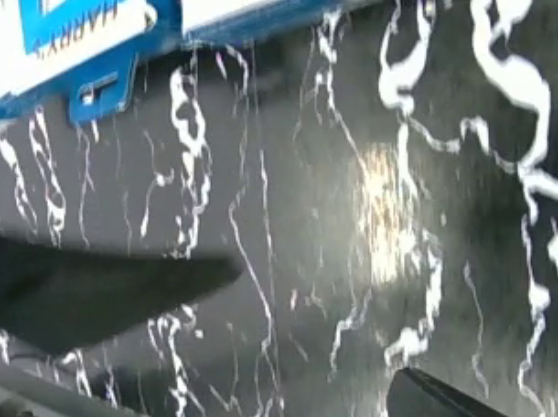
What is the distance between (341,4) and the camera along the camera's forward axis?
23.7 cm

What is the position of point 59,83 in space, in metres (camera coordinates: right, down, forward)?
(-0.103, -0.059, 0.334)

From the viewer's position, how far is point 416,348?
0.936ft

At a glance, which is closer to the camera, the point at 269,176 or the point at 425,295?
the point at 425,295

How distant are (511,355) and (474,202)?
0.06 m

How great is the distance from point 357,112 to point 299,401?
0.14 metres

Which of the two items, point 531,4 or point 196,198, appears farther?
point 196,198

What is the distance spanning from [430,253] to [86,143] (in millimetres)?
247

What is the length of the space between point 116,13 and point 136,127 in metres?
0.11

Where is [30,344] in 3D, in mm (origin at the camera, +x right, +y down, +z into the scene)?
(-82, 45, 225)

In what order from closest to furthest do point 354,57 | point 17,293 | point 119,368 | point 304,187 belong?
point 17,293 < point 354,57 < point 304,187 < point 119,368

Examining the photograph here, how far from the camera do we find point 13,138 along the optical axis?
1.675ft

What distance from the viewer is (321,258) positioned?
31.4 centimetres

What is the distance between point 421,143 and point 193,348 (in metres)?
0.18

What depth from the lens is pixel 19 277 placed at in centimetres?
19.4

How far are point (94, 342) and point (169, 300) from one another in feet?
0.11

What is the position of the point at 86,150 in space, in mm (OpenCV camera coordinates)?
(-120, -36, 441)

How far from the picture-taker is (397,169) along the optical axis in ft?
0.92

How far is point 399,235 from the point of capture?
0.28 metres

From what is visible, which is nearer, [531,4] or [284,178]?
[531,4]

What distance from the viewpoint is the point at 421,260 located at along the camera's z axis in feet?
0.92

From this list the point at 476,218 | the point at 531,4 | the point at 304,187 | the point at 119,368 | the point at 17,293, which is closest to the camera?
the point at 17,293

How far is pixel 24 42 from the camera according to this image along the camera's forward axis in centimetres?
34.6
